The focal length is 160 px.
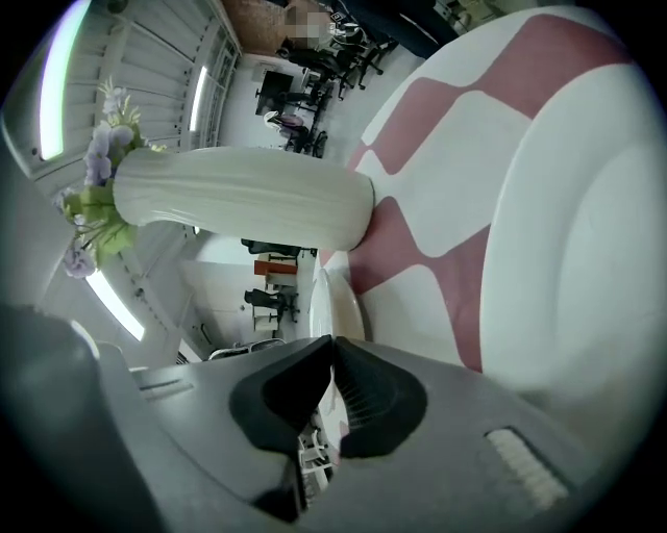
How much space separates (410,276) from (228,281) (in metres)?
4.25

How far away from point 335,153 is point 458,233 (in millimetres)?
2589

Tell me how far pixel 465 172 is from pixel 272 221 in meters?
0.13

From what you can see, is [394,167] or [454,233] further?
[394,167]

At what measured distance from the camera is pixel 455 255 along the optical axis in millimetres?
66

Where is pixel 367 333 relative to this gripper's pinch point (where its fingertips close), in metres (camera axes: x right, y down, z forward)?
(0.034, 0.006, 0.014)

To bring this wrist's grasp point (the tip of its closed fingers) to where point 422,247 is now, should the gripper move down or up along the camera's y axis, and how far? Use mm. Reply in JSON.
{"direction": "up", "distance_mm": 61}

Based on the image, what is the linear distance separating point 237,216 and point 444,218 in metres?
0.14

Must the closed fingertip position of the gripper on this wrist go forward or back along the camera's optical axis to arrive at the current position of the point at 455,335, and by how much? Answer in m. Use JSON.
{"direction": "back", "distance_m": 0.046}

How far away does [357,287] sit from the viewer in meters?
0.15

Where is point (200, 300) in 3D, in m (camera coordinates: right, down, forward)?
(-3.601, 1.065, 3.464)

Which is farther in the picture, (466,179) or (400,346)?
(400,346)

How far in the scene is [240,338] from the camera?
4.64 metres

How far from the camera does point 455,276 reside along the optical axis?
6.6 cm

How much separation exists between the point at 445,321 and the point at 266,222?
0.441 ft

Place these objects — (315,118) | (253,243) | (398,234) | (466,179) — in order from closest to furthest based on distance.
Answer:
(466,179), (398,234), (253,243), (315,118)

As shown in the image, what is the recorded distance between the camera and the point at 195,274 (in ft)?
10.00

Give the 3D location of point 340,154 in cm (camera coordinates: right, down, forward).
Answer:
(8.1, -146.0, 193.6)

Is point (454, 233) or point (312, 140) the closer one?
point (454, 233)

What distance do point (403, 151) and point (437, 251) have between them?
0.08 metres

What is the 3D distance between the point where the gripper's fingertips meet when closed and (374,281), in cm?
5.7

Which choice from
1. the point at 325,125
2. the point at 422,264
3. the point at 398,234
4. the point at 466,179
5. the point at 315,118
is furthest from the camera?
the point at 315,118

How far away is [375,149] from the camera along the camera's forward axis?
133mm

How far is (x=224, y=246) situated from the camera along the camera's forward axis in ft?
11.50

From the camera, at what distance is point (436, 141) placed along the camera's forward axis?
74mm

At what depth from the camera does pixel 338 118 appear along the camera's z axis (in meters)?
2.13

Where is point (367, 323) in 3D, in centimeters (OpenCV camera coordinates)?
(2.7, 5.1, 12.3)
